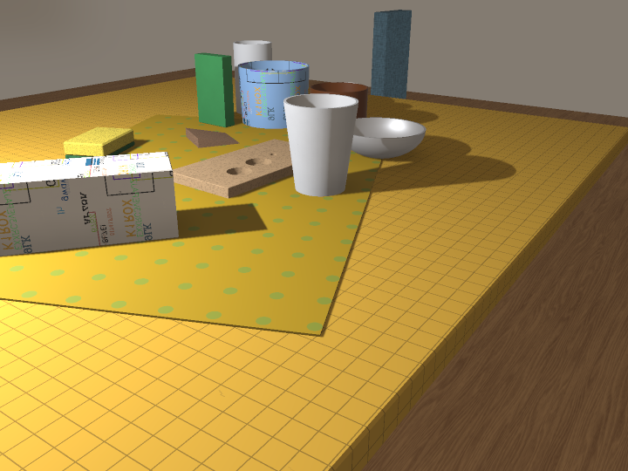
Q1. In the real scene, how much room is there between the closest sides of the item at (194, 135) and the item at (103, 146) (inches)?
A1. 3.3 inches

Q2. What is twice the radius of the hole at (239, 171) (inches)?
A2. 1.3 inches

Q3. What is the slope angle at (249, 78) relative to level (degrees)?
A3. 88°

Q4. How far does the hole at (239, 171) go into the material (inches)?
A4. 0.3 inches

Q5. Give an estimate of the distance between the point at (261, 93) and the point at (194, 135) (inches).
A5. 5.8 inches

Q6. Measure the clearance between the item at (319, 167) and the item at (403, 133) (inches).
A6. 3.2 inches

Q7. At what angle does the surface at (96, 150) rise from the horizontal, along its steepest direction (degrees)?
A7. 89°

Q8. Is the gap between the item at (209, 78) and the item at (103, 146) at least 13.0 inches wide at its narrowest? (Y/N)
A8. N

